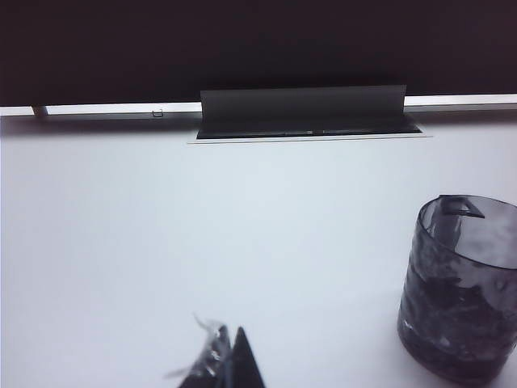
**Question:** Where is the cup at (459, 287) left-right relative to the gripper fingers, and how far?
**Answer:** right 0.116 meters

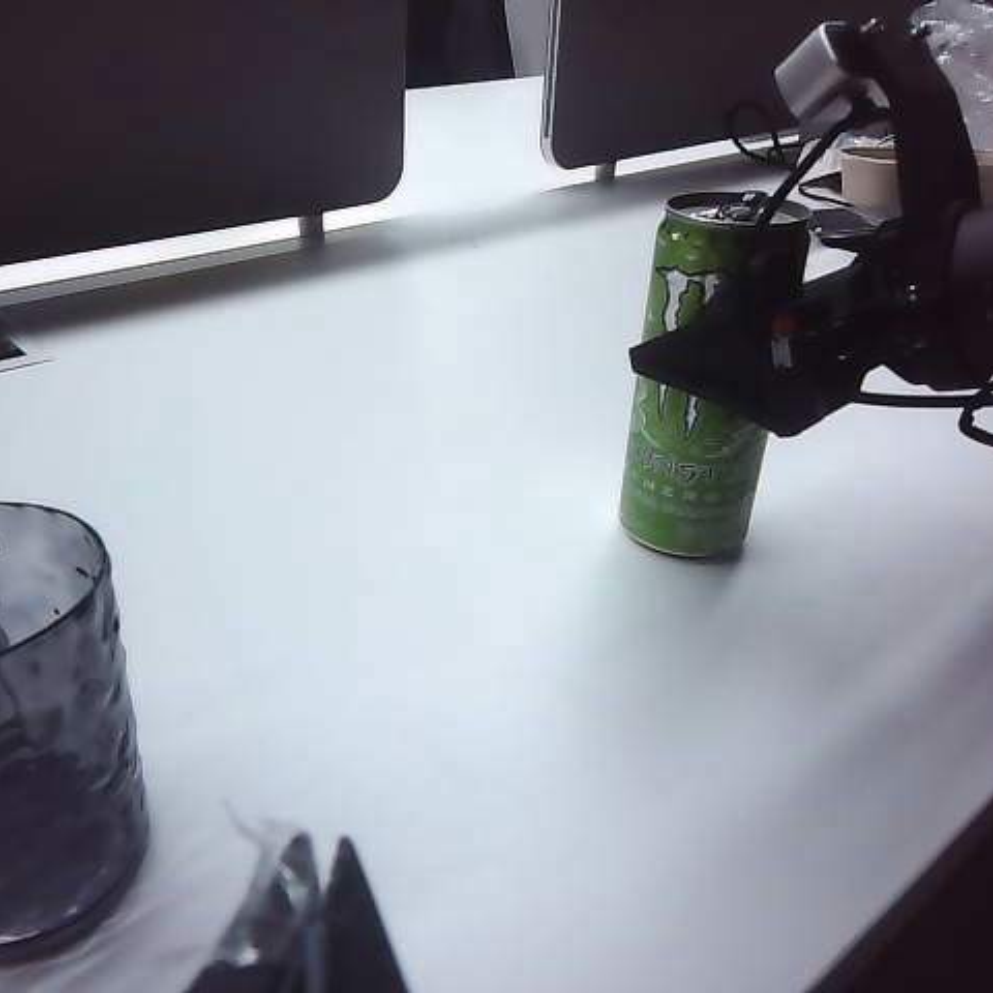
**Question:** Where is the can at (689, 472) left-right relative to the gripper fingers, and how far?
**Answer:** right 0.123 meters

